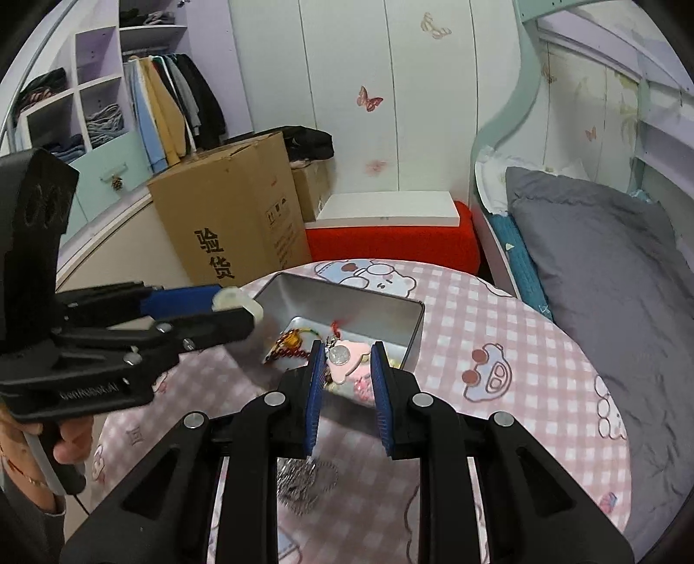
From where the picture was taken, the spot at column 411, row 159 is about 1202 mm away.
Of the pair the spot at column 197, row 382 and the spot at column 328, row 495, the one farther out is the spot at column 197, row 382.
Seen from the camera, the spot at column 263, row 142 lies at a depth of 752 mm.
